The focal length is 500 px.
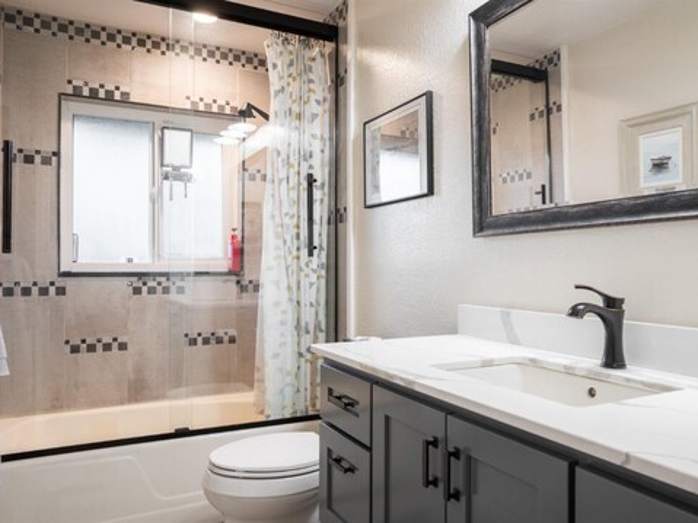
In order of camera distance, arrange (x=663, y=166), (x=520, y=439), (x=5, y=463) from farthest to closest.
(x=5, y=463) > (x=663, y=166) > (x=520, y=439)

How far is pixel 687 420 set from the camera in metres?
0.77

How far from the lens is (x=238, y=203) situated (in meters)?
2.77

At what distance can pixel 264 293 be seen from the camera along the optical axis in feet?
8.94

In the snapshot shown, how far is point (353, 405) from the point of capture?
137 centimetres

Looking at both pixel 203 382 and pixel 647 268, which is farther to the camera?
pixel 203 382

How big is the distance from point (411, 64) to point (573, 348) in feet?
4.61

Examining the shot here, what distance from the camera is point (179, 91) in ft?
9.18

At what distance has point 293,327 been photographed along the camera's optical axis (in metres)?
2.76

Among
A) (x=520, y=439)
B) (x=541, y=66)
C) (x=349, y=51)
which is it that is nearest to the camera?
(x=520, y=439)

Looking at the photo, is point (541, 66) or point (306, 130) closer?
point (541, 66)

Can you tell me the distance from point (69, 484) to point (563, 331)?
2129 millimetres

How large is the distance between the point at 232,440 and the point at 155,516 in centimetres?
45

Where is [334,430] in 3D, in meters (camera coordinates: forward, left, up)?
(1.48, 0.04, -0.50)

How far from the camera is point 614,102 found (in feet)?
4.20

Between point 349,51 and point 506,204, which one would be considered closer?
point 506,204

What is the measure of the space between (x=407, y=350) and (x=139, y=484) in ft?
5.25

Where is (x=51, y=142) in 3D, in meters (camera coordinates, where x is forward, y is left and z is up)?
(2.81, 1.65, 0.66)

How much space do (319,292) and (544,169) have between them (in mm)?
1595

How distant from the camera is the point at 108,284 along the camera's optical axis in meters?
2.96

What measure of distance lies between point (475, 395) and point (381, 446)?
39 cm

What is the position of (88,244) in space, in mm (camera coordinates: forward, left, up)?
(2928, 1512, 102)

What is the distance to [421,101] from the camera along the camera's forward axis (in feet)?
6.73
